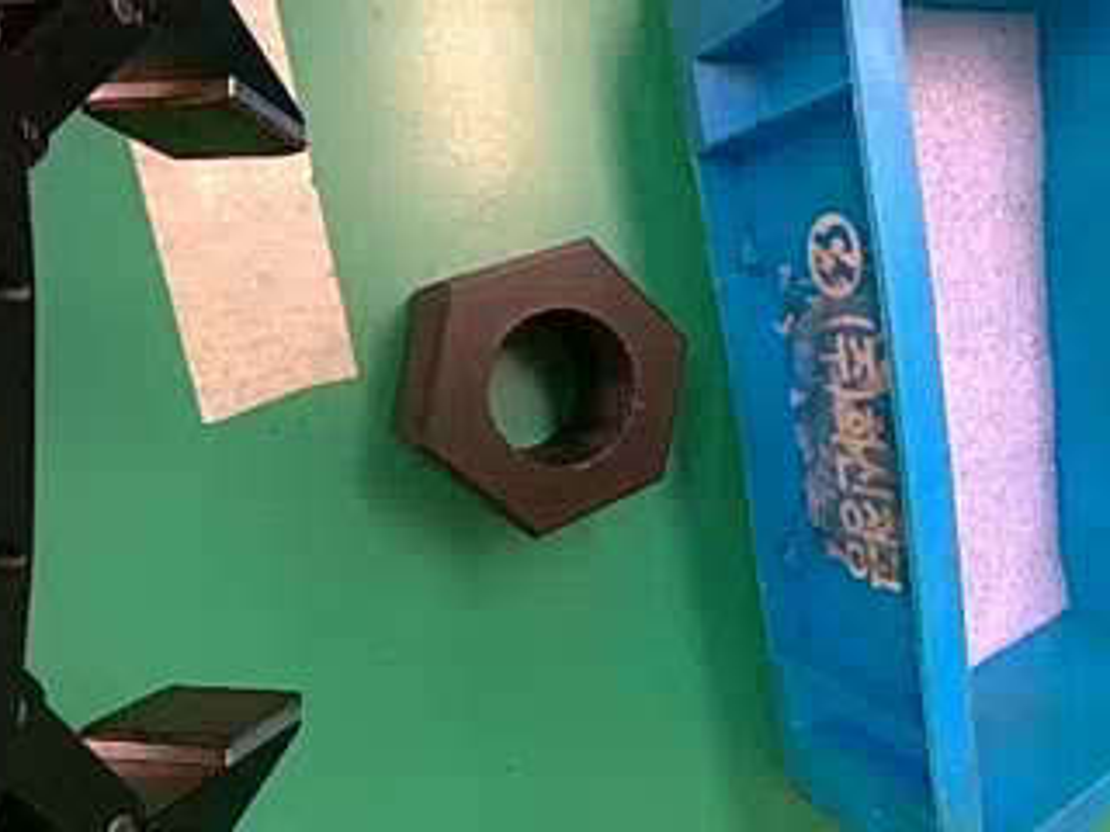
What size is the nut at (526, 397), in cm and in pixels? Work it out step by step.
Real size ≈ 9.9 cm
Edges: (401, 436), (686, 349)
Size in pixels = √((686 - 401)² + (436 - 349)²) = 298 px
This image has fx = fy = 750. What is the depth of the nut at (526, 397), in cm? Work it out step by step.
Distance from the camera = focal length × real size / size in pixels = 750 × 9.9 / 298 = 24.9 cm
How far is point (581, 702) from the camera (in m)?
0.31
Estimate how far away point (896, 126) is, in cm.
22.8
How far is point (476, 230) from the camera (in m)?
0.28
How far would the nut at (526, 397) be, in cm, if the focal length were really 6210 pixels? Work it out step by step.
Distance from the camera = focal length × real size / size in pixels = 6210 × 9.9 / 298 = 206.3 cm
